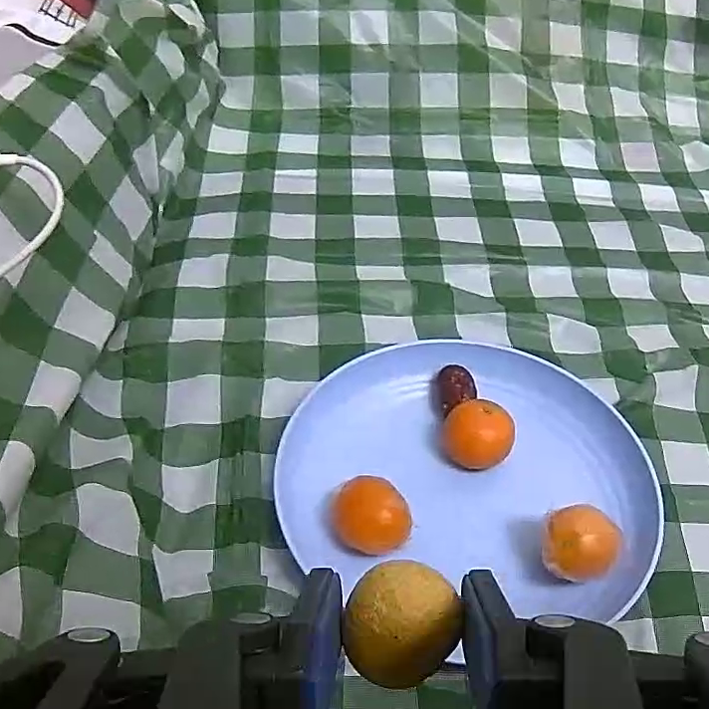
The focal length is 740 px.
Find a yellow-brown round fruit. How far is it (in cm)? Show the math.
Pixel: (403, 621)
Endpoints: (361, 674), (438, 573)
Span in the image = √((438 − 361)² + (674 − 573)²) = 127 px
True span ≈ 2.3 cm
Depth = focal length × true span ÷ span in the image = 740 × 2.3 ÷ 127 = 13.4 cm
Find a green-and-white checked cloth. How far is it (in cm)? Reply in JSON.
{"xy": [578, 92], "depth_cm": 63.1}
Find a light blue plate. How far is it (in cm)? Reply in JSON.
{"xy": [558, 450], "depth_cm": 41.2}
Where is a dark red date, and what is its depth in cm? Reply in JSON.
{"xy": [453, 387], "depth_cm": 41.7}
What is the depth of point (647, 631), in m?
0.345
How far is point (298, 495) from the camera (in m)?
0.363
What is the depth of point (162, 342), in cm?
43.4
